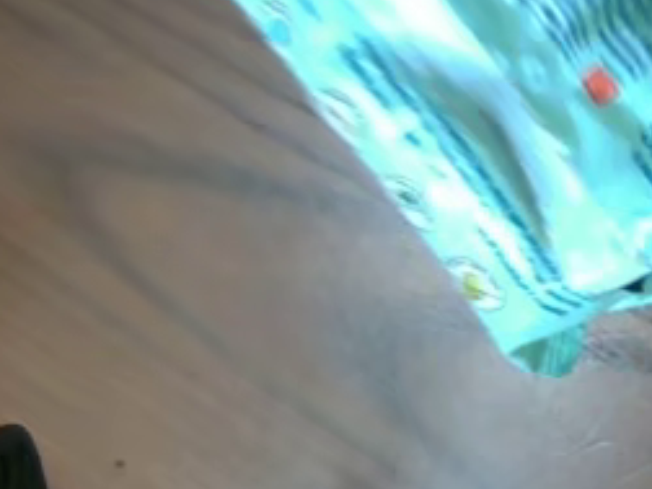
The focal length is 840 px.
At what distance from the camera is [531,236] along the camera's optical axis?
13.4cm

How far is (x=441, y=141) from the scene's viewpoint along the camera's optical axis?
0.438ft

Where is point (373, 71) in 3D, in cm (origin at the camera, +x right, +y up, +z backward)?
(0.8, 2.8, -13.3)

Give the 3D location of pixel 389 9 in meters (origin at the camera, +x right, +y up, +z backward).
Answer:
(0.010, 0.036, -0.126)

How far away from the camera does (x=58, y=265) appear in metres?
0.252

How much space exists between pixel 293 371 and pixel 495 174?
111 mm

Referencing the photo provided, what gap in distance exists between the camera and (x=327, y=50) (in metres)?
0.137

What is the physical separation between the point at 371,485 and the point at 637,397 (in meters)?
0.085

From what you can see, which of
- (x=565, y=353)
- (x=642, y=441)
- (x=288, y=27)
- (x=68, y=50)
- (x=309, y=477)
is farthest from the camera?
(x=309, y=477)

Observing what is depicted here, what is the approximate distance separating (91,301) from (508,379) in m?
0.126

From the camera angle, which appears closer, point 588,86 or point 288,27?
point 588,86

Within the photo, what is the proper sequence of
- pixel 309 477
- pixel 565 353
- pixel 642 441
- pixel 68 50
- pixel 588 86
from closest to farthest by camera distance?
pixel 588 86 → pixel 565 353 → pixel 642 441 → pixel 68 50 → pixel 309 477

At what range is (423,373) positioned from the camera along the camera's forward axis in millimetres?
206

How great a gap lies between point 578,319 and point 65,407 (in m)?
0.197

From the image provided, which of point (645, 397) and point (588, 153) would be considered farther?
point (645, 397)

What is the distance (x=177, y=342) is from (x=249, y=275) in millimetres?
40

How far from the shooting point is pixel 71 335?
26.6 centimetres

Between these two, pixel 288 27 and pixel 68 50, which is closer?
pixel 288 27

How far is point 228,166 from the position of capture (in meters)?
0.201

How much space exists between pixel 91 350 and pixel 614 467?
156 mm

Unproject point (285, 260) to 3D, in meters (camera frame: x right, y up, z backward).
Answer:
(-0.009, -0.003, -0.208)

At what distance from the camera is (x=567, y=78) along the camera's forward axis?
11.9cm

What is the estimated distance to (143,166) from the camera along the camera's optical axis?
0.704 feet
